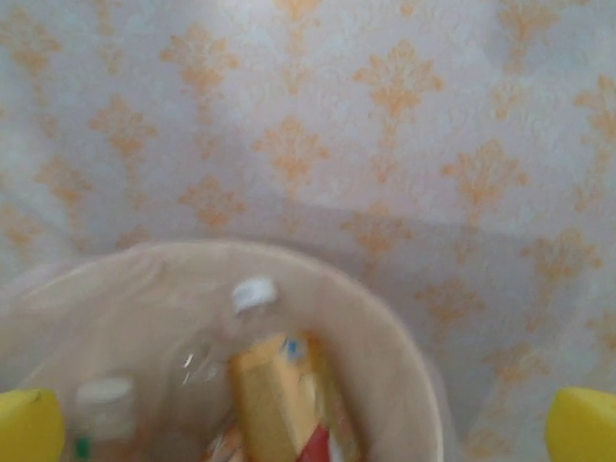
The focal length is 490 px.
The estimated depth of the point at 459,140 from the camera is 343 millimetres.
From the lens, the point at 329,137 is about 362 millimetres away.
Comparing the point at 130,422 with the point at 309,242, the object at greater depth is the point at 309,242.
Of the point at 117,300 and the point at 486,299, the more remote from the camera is the point at 486,299.
